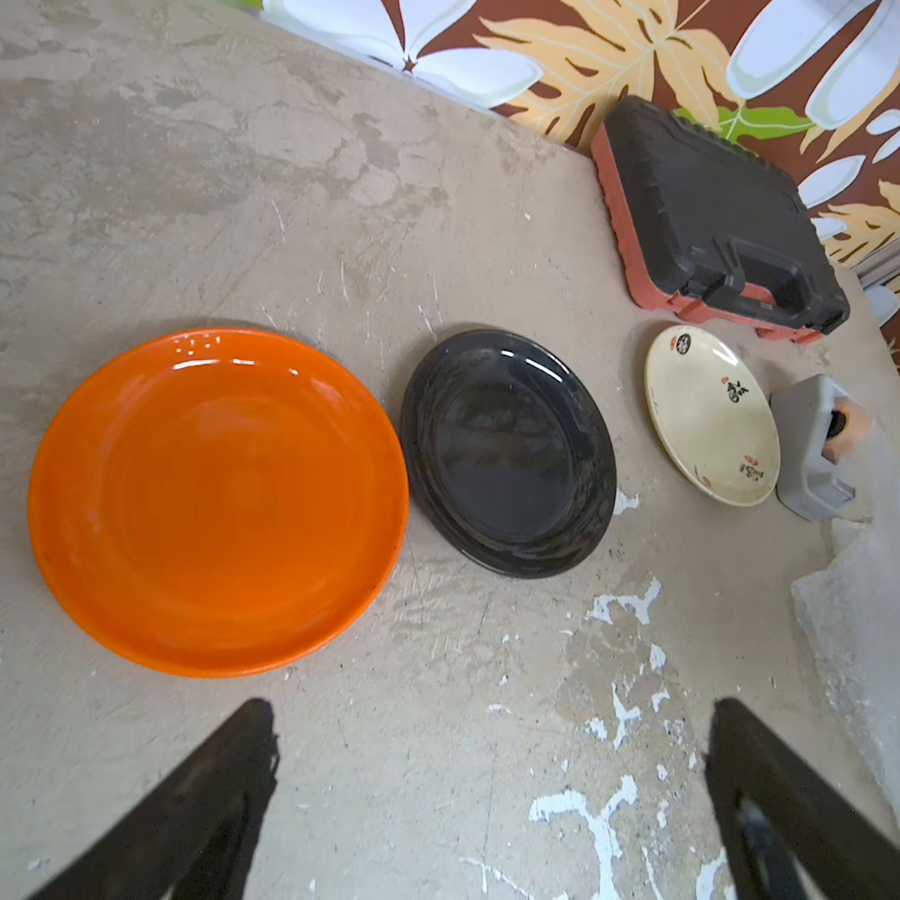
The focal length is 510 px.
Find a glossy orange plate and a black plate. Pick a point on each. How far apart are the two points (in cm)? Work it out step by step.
Glossy orange plate: at (214, 498), depth ≈ 23.0 cm
Black plate: at (509, 451), depth ≈ 31.5 cm
Offset across the image ≈ 13.8 cm
Depth offset = 31.5 - 23.0 = 8.5 cm
Distance = √(offset across the image² + depth offset²) = √(13.8² + 8.5²) = 16.2 cm
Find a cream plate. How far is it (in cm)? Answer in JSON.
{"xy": [711, 414], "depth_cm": 44.1}
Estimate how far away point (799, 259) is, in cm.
51.0
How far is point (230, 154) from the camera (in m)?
0.303
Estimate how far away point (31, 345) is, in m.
0.222
